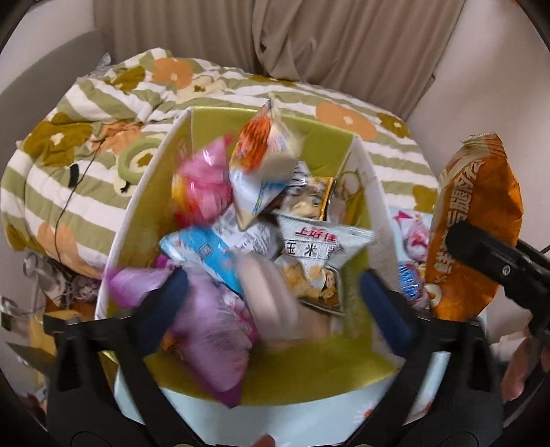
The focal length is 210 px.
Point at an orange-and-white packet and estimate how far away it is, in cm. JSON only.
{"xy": [261, 162], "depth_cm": 20.1}
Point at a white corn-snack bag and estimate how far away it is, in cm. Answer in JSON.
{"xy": [316, 248], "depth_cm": 21.4}
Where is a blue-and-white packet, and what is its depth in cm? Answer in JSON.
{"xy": [203, 251], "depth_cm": 20.8}
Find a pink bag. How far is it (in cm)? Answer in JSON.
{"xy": [203, 182], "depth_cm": 20.7}
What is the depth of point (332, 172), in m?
0.339
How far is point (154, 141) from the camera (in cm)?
61.2
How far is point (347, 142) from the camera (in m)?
0.296
